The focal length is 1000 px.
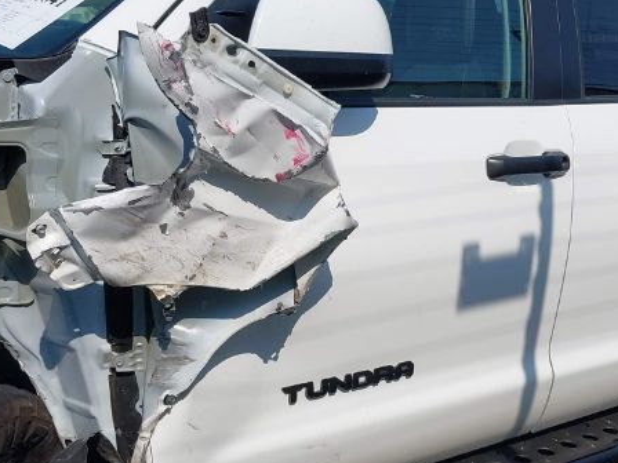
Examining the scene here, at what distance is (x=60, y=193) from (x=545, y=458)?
5.34 ft

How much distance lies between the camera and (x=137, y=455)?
82.3 inches

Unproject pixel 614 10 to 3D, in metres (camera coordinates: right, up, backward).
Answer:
(0.97, 0.70, -3.13)

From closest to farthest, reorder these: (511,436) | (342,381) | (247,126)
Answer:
1. (247,126)
2. (342,381)
3. (511,436)

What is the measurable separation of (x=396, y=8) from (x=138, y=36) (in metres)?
0.94

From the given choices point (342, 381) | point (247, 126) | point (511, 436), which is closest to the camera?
point (247, 126)

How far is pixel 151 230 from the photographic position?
1907 millimetres

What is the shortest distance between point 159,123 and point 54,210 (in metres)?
0.26

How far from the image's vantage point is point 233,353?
7.10 ft

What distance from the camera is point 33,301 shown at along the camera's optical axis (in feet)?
6.85

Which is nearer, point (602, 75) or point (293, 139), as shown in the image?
point (293, 139)

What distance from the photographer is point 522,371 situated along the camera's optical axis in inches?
109

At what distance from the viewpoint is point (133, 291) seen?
207cm

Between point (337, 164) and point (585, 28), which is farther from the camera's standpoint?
point (585, 28)

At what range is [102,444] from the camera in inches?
83.2

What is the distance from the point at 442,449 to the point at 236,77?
125 cm

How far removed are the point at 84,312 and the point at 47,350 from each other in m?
0.16

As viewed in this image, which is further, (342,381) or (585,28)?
(585,28)

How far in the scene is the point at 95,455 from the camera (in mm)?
2122

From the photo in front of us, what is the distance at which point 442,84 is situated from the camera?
263 centimetres

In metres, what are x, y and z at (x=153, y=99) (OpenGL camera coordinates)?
(-0.30, 0.25, -1.93)

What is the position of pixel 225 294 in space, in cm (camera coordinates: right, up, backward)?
(-17, -13, -207)

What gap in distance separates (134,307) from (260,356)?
1.01ft
